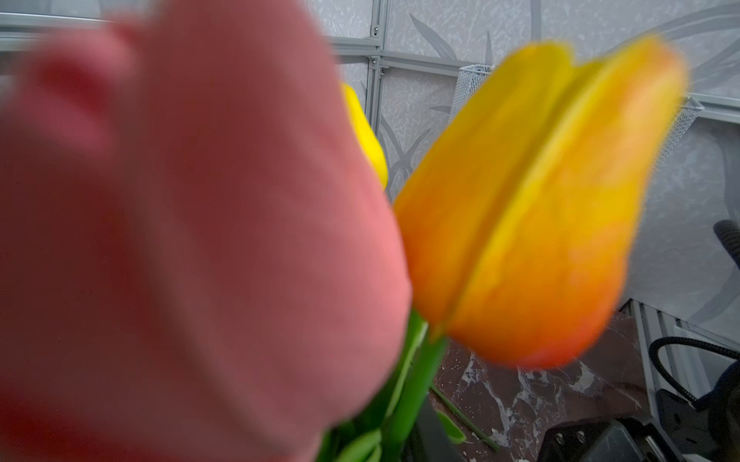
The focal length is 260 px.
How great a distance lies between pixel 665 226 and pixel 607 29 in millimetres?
364

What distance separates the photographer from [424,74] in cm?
65.2

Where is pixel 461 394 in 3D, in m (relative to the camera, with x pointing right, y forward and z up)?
(0.143, 0.397, -0.235)

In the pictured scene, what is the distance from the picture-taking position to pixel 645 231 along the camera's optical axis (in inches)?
20.64

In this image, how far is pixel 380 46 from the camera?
2.164 feet

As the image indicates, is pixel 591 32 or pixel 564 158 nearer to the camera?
pixel 564 158

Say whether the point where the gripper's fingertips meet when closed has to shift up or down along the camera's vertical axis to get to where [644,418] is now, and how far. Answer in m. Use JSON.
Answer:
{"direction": "down", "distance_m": 0.068}

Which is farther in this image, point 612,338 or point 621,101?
point 612,338

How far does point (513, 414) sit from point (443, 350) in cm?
42.9

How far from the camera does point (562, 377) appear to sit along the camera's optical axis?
0.433 meters

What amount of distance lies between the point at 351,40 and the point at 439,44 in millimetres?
208

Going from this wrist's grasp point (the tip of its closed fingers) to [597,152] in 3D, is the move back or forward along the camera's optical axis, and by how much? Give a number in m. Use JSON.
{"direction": "back", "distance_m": 0.046}

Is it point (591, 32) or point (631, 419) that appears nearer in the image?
point (631, 419)

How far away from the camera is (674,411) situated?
39.5 centimetres

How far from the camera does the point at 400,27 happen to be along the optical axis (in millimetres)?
641

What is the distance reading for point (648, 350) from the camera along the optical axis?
43.9 centimetres

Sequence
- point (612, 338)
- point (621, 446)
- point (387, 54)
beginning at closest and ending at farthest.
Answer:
point (621, 446) → point (612, 338) → point (387, 54)

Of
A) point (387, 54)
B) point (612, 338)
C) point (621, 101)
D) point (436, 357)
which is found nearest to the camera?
point (621, 101)

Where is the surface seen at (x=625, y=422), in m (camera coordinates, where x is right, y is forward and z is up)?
(0.174, 0.176, -0.122)

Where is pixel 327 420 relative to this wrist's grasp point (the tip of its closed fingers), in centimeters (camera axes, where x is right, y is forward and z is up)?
(-0.9, -3.5, 1.0)

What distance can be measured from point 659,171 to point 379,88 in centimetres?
62.4

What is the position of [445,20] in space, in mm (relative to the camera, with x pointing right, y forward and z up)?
(173, 583, 442)

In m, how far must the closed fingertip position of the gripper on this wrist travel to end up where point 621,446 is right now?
0.190

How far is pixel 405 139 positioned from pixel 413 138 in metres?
0.025

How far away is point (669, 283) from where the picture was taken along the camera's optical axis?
53.8 centimetres

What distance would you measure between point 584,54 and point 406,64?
357 millimetres

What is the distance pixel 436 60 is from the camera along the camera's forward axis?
602 mm
